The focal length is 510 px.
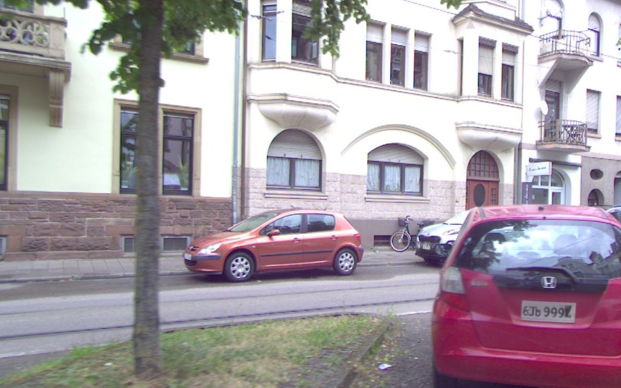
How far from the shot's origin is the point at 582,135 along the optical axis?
72.8 feet

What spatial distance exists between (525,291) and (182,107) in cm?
1268

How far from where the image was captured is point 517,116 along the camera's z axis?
20.0m

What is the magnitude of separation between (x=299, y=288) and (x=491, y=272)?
5.84 meters

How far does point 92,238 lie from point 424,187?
10.9m

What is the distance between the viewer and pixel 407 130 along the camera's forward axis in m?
17.9

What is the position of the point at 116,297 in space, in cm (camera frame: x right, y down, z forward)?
(-304, 157, 829)

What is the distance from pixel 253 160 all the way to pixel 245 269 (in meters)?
4.97

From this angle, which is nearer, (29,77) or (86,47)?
(86,47)

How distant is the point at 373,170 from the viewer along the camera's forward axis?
58.7 ft

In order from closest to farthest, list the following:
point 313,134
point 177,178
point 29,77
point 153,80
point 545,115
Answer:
point 153,80 → point 29,77 → point 177,178 → point 313,134 → point 545,115

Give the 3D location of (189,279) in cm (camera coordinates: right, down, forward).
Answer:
(-239, 164, 1038)

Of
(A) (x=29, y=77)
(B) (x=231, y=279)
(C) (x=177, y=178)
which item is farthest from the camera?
(C) (x=177, y=178)

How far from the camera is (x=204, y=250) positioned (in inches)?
417

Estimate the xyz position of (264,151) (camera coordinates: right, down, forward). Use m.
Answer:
(-1.38, -1.24, 15.84)

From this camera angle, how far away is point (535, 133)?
20.6m

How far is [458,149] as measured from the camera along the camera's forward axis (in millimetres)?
18796

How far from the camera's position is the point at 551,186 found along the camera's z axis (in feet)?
77.9

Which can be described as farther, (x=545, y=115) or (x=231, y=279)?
(x=545, y=115)

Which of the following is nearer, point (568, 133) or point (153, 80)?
point (153, 80)

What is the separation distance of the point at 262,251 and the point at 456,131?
413 inches

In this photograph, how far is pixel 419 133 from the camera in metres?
18.2

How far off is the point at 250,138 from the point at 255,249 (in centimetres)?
511
